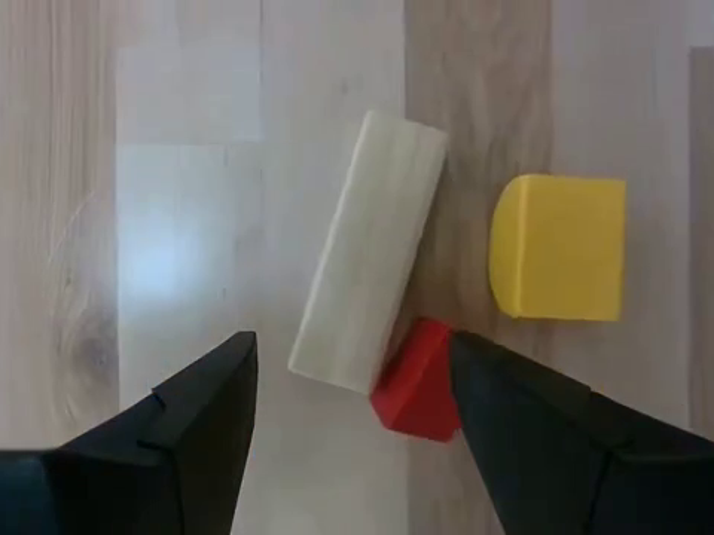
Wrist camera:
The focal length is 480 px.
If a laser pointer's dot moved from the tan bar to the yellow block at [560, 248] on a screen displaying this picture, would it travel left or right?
right
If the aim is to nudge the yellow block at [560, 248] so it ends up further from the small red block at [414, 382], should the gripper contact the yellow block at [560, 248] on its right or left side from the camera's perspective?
left
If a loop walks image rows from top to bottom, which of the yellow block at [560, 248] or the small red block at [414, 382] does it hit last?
the small red block
